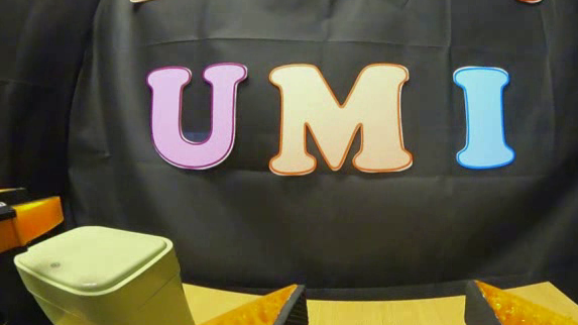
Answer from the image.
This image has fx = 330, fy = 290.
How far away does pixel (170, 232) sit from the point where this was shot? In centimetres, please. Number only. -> 89.3
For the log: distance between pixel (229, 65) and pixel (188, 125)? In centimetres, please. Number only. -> 21.1
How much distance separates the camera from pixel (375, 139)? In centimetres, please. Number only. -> 81.6
